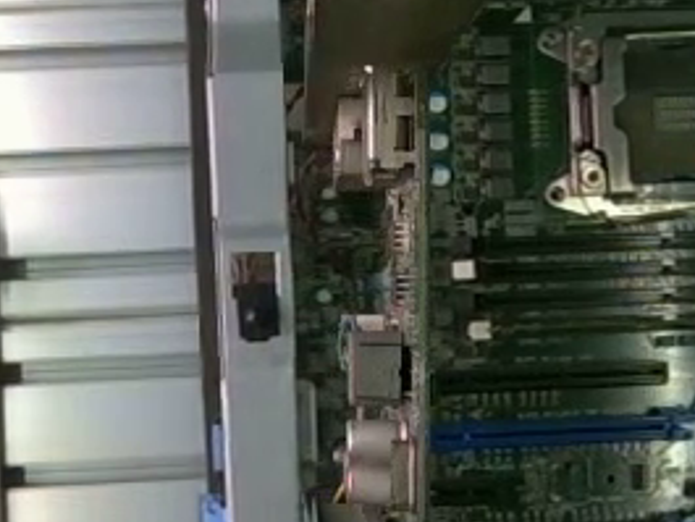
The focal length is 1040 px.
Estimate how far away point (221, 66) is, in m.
0.231
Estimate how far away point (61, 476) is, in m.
0.398
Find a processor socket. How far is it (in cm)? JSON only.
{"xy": [677, 93], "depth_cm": 38.0}
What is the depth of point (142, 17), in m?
0.393
